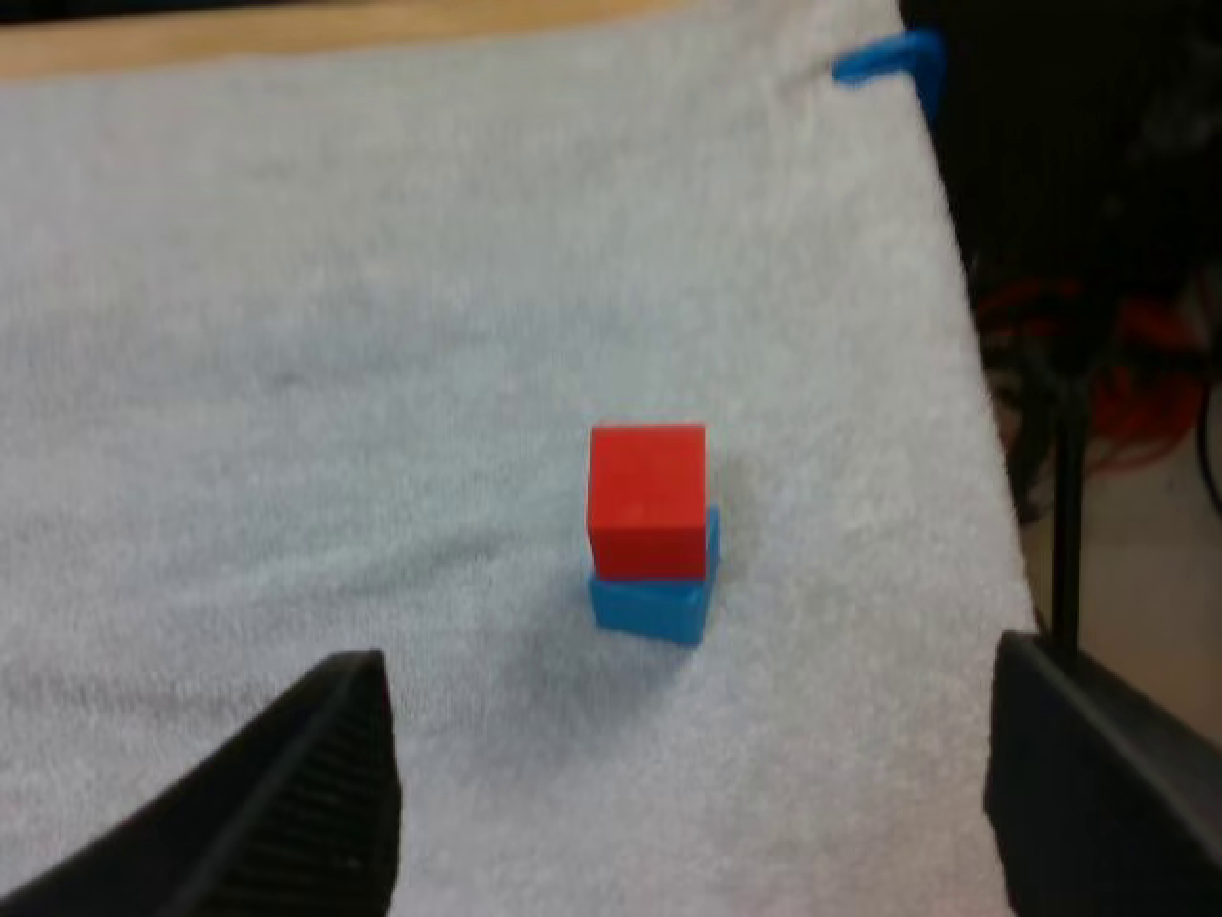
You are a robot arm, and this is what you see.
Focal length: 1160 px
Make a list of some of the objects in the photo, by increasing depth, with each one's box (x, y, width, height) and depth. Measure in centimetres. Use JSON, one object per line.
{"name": "red cube", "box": [588, 426, 118, 155], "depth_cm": 38.5}
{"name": "blue cube", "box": [588, 508, 132, 138], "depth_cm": 41.6}
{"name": "gray cloth", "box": [0, 0, 1029, 917], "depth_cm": 50.9}

